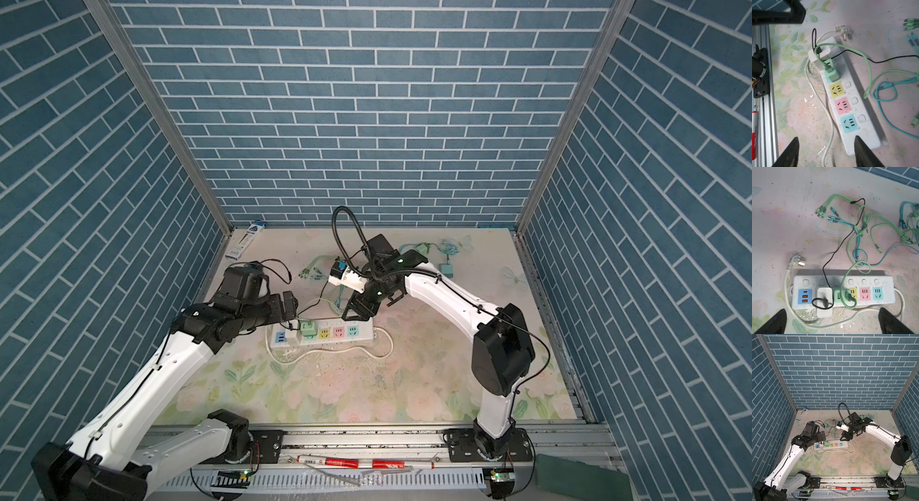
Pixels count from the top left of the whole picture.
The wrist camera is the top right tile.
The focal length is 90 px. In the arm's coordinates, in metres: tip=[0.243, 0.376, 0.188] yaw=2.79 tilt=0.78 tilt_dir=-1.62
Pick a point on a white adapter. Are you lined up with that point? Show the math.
White adapter: pixel (825, 50)
Going straight down, the gripper lands at: (841, 125)
Offset right in the picture ≈ -0.021 m
Offset up in the picture ≈ 0.163 m
Picture right, in the arm's axes = (cos(yaw), sin(yaw)) = (cos(2.79), sin(2.79)) = (-0.939, 0.344)
Picture up, in the arm's axes = (-sin(yaw), cos(yaw)) = (-0.344, -0.939)
Move = offset right · picture right + offset up · picture up = -0.021 · (-0.939, 0.344) + 0.163 · (-0.344, -0.939) = (-0.036, -0.160) m
Goal = tip + move = (0.243, 0.376) + (-0.036, -0.160) = (0.207, 0.216) m
Distance to move = √((-0.036)² + (-0.160)²) = 0.164 m
Lined up (within 0.02 m)? 0.164 ≥ 0.02, so no
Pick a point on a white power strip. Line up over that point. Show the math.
White power strip: pixel (867, 136)
Going straight down, the gripper lands at: (841, 125)
Offset right in the picture ≈ 0.057 m
Offset up in the picture ≈ -0.019 m
Picture right, in the arm's axes = (cos(yaw), sin(yaw)) = (cos(2.79), sin(2.79)) = (-0.939, 0.344)
Picture up, in the arm's axes = (-sin(yaw), cos(yaw)) = (-0.344, -0.939)
Move = offset right · picture right + offset up · picture up = 0.057 · (-0.939, 0.344) + (-0.019) · (-0.344, -0.939) = (-0.047, 0.037) m
Goal = tip + move = (0.243, 0.376) + (-0.047, 0.037) = (0.196, 0.413) m
Distance to move = √((-0.047)² + 0.037²) = 0.060 m
Lined up before moving (within 0.02 m)? 0.060 ≥ 0.02, so no
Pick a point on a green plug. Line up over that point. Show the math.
Green plug: pixel (832, 72)
Going straight down, the gripper lands at: (841, 125)
Offset right in the picture ≈ -0.008 m
Offset up in the picture ≈ 0.113 m
Picture right, in the arm's axes = (cos(yaw), sin(yaw)) = (cos(2.79), sin(2.79)) = (-0.939, 0.344)
Picture up, in the arm's axes = (-sin(yaw), cos(yaw)) = (-0.344, -0.939)
Move = offset right · picture right + offset up · picture up = -0.008 · (-0.939, 0.344) + 0.113 · (-0.344, -0.939) = (-0.031, -0.109) m
Goal = tip + move = (0.243, 0.376) + (-0.031, -0.109) = (0.212, 0.267) m
Distance to move = √((-0.031)² + (-0.109)²) = 0.113 m
Lined up before moving (within 0.02 m)? 0.113 ≥ 0.02, so no
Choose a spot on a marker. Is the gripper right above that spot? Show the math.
Marker: pixel (752, 130)
Going straight down, the gripper lands at: (841, 125)
Offset right in the picture ≈ -0.303 m
Offset up in the picture ≈ -0.021 m
Picture right, in the arm's axes = (cos(yaw), sin(yaw)) = (cos(2.79), sin(2.79)) = (-0.939, 0.344)
Picture up, in the arm's axes = (-sin(yaw), cos(yaw)) = (-0.344, -0.939)
Move = offset right · picture right + offset up · picture up = -0.303 · (-0.939, 0.344) + (-0.021) · (-0.344, -0.939) = (0.292, -0.085) m
Goal = tip + move = (0.243, 0.376) + (0.292, -0.085) = (0.535, 0.291) m
Distance to move = √(0.292² + (-0.085)²) = 0.304 m
Lined up (within 0.02 m)? 0.304 ≥ 0.02, so no
